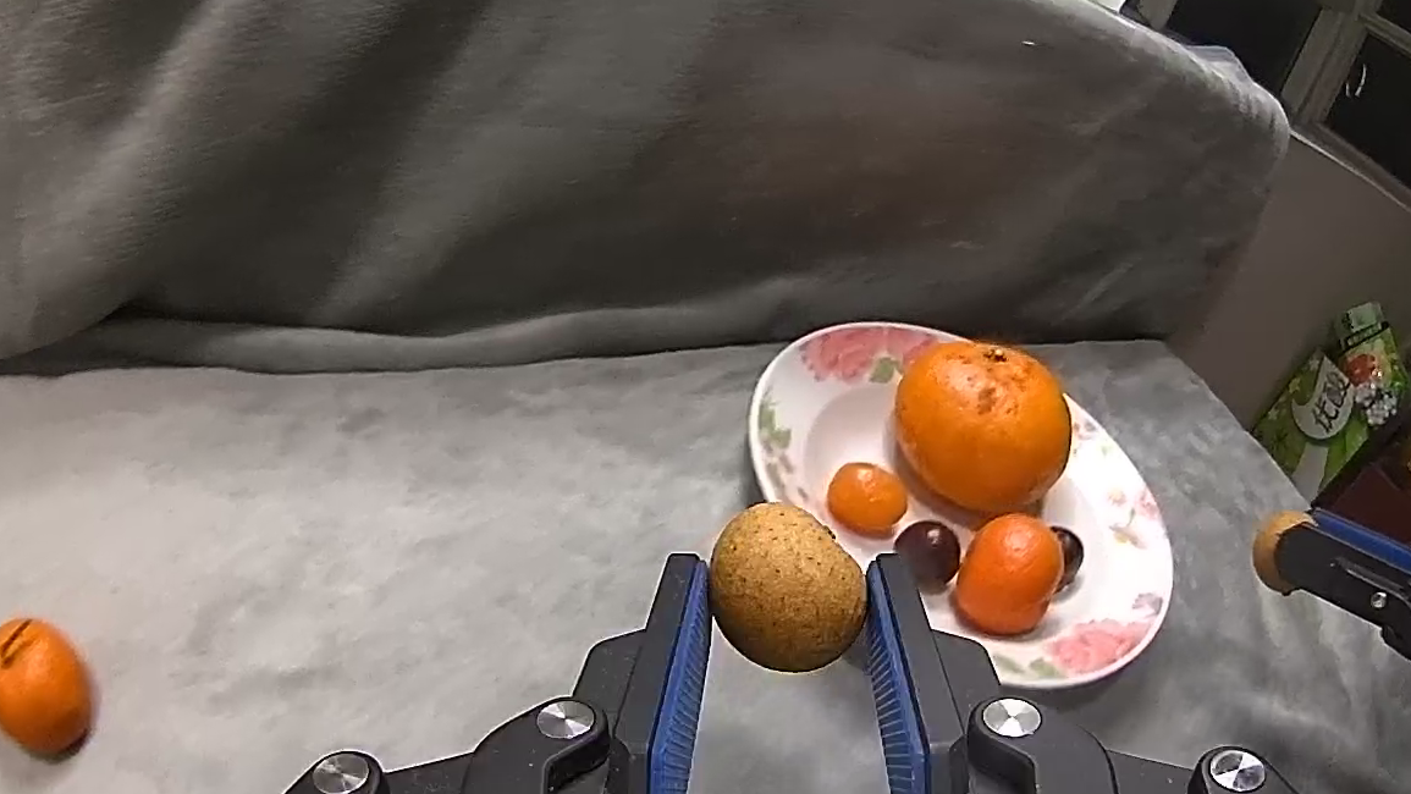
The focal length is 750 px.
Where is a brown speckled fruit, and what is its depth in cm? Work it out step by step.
Location: (786, 588)
Edges: (787, 505), (787, 671)
Size in pixels = 671 - 505 = 166 px
Physical size ≈ 2.6 cm
Distance from the camera = focal length · physical size / size in pixels = 750 · 2.6 / 166 = 11.7 cm
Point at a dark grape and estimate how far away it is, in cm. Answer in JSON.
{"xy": [927, 544], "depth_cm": 25.0}
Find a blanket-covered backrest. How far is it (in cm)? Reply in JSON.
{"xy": [255, 70], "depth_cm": 17.2}
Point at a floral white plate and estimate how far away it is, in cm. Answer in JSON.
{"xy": [819, 412], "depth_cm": 29.2}
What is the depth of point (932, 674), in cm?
8.9
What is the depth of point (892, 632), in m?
0.101
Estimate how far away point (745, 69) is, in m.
0.250
